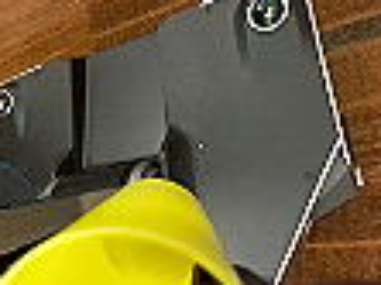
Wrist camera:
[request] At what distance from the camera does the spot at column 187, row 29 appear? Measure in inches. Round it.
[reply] 19 in from the camera.
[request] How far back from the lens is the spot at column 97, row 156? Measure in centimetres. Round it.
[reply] Roughly 55 cm from the viewpoint.
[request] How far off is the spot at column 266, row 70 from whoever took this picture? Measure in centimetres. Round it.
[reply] It's about 43 cm away.
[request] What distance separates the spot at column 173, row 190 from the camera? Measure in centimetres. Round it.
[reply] 17 cm.
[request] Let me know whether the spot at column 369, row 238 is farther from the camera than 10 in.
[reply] Yes
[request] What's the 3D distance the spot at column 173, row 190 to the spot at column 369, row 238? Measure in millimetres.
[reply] approx 605 mm
